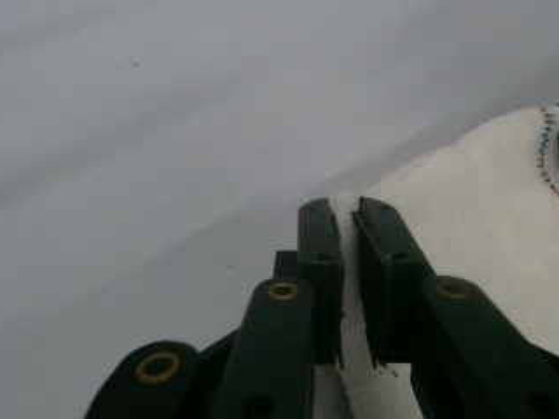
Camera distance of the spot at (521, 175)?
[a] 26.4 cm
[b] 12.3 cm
b
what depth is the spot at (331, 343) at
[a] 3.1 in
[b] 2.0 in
a
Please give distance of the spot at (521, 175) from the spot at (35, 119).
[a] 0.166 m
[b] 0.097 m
a
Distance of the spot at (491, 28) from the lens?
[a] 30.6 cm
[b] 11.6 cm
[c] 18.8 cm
c
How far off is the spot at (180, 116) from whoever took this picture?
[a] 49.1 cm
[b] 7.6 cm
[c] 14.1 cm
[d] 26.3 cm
c
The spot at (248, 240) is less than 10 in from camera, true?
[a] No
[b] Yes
b
